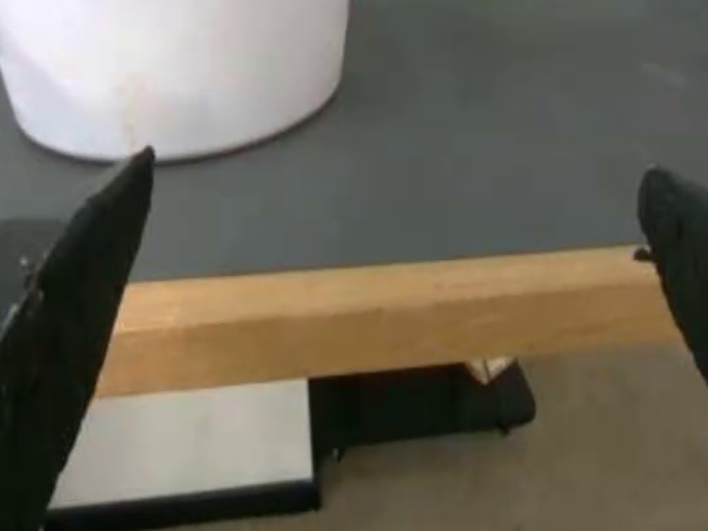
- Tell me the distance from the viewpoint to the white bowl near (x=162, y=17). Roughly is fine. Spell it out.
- two hundred seventy-two millimetres
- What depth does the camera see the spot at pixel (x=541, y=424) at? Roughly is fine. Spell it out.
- one thousand three hundred twenty-two millimetres
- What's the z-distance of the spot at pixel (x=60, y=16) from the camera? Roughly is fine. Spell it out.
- two hundred seventy-three millimetres
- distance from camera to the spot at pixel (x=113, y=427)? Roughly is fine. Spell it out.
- one thousand one hundred thirty-six millimetres
